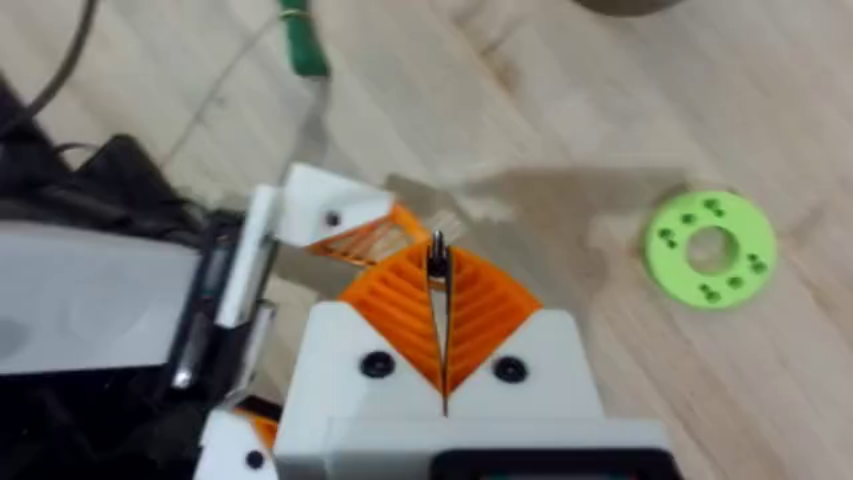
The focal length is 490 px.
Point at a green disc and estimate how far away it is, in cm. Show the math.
Position in the image: (700, 211)
Opposite edges: (711, 191), (711, 308)
Size in pixels = 308 - 191 = 117 px
Actual size ~ 8.8 cm
Distance = focal length * actual size / size in pixels = 490 * 8.8 / 117 = 36.9 cm
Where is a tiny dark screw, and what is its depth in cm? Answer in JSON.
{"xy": [377, 362], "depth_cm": 14.4}
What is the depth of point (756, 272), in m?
0.362
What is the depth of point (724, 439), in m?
0.392
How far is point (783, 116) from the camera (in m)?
0.364
